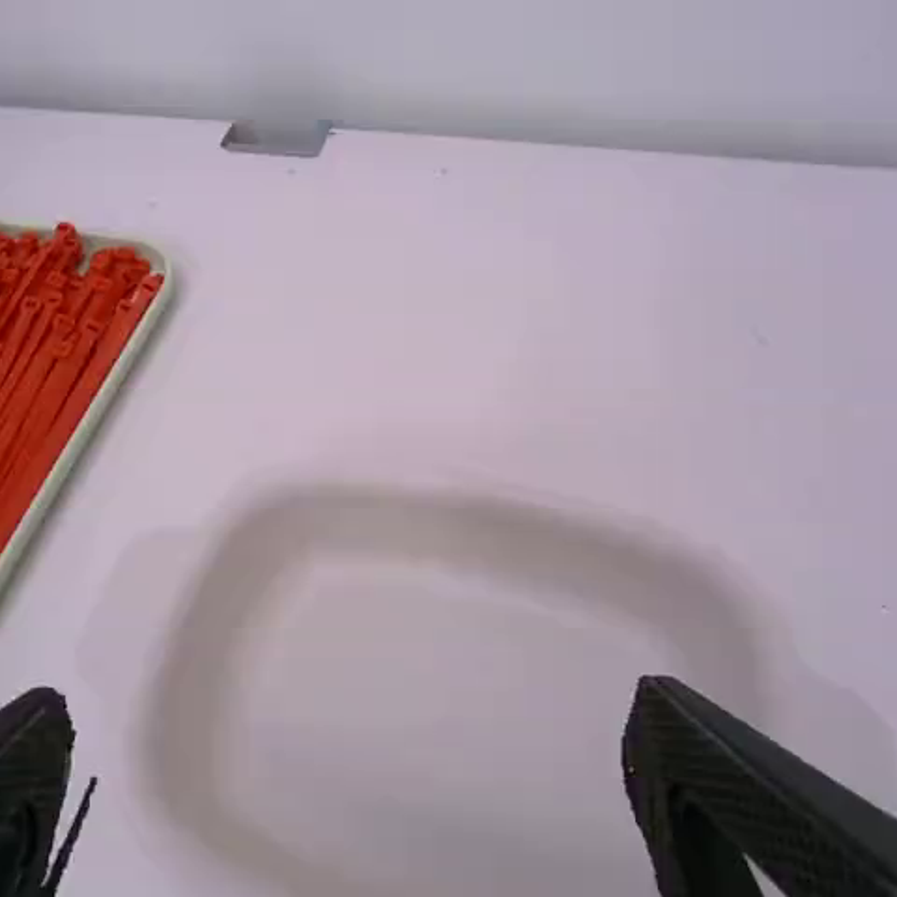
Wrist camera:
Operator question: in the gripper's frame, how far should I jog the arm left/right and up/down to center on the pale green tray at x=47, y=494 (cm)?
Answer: Go 12.6 centimeters left and 7.5 centimeters down.
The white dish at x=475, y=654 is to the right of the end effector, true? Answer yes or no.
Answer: Yes
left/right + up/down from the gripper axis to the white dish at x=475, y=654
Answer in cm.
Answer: It's 4.4 centimeters right and 10.4 centimeters down.
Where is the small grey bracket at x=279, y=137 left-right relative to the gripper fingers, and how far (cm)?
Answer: 4.5 centimeters left.
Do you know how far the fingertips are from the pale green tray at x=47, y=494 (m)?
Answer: Something like 0.246 meters.
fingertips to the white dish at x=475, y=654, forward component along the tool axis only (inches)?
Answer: Approximately 5.2 inches.
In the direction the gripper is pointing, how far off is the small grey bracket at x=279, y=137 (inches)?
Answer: Close to 17.1 inches.
